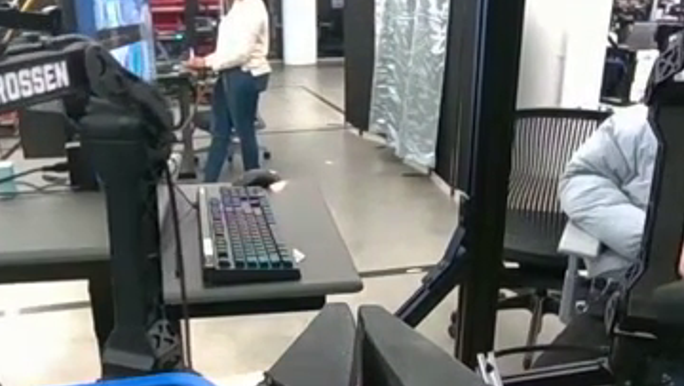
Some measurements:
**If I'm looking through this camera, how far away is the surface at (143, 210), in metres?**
0.569 m

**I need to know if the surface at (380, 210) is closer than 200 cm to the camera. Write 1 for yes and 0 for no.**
0

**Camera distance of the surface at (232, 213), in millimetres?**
1200 mm

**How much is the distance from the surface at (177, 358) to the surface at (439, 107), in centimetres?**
292.7 cm

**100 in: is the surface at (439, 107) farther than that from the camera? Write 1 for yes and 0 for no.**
1

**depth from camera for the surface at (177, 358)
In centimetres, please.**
62.7 cm

